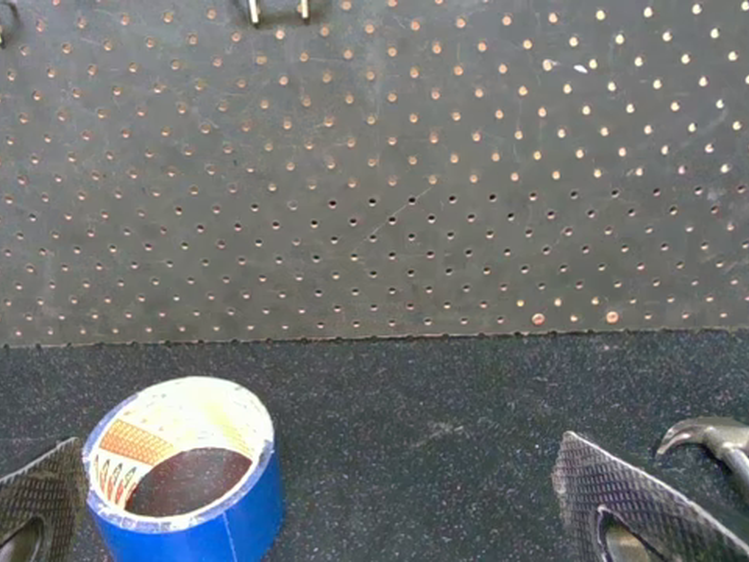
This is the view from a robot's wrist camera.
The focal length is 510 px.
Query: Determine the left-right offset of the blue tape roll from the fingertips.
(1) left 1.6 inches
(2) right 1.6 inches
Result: (1) left 1.6 inches
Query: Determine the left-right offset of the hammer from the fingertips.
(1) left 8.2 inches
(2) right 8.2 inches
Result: (2) right 8.2 inches
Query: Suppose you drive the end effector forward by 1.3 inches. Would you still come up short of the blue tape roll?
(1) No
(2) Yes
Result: (2) Yes
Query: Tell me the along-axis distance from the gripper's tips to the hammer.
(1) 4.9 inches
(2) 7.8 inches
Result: (1) 4.9 inches
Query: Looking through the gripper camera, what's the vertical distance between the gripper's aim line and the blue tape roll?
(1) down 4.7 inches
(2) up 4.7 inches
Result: (1) down 4.7 inches
